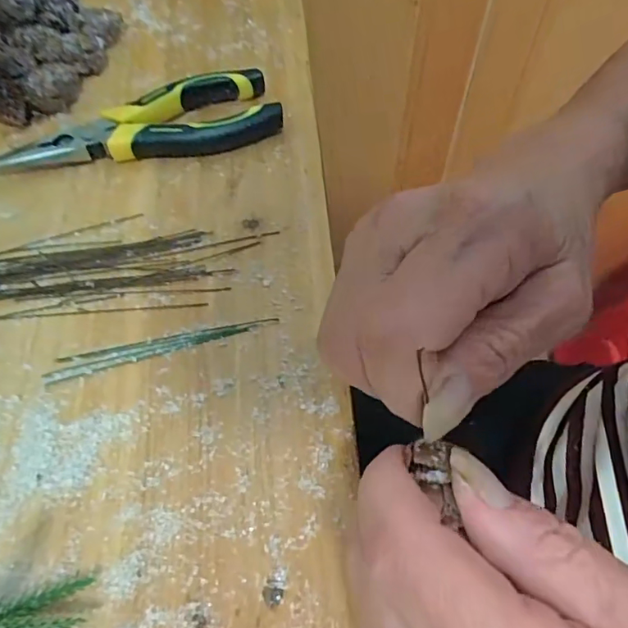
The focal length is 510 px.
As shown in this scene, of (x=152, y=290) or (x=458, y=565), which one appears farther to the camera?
(x=152, y=290)

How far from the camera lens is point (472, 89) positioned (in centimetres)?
54.7

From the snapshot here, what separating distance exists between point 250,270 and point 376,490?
145 mm

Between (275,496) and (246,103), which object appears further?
(246,103)

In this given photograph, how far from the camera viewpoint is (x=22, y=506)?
7.57 inches

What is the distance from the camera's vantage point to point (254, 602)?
176mm

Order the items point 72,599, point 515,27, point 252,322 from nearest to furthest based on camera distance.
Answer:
point 72,599 < point 252,322 < point 515,27

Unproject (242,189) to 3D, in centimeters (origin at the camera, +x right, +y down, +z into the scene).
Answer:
(-3.9, -6.8, 27.9)

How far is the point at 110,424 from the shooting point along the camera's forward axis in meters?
0.209

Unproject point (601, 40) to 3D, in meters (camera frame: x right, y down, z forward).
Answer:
(0.304, -0.289, 0.528)

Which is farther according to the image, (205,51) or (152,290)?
(205,51)

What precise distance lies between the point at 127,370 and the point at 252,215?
10.2 cm

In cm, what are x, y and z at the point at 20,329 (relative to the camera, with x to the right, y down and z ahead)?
(-13.2, 0.7, 23.3)

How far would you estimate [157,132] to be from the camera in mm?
281

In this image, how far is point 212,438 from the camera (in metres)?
0.206

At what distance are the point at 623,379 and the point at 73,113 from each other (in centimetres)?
35.9

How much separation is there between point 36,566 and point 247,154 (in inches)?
8.69

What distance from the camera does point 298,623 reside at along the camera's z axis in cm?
17.1

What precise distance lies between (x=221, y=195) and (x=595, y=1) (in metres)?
0.463

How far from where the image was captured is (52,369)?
0.730 feet

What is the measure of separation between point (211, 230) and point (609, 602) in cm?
22.1

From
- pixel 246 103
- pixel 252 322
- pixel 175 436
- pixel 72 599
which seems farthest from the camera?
pixel 246 103

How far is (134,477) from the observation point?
0.650ft
